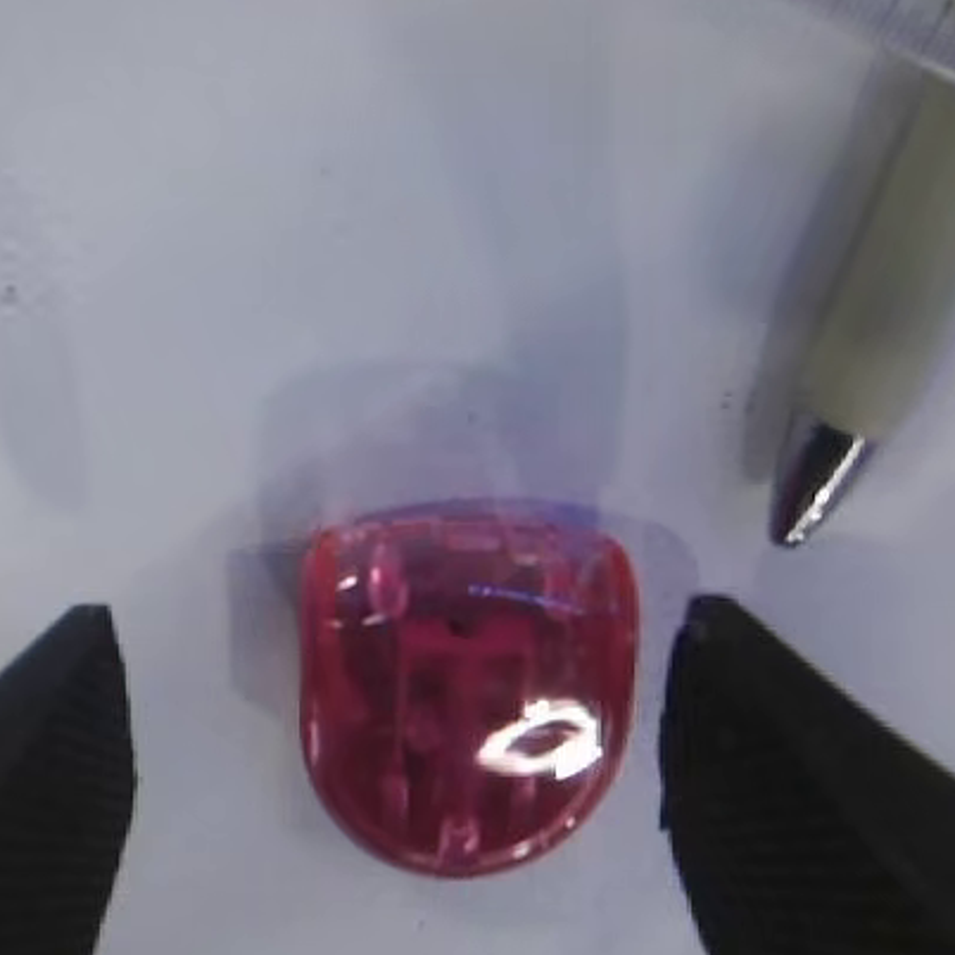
### Work out how much the end effector should move sideways and vertically to point at the red pencil sharpener at (471, 685).
That's 0.3 inches right and 0.3 inches down.

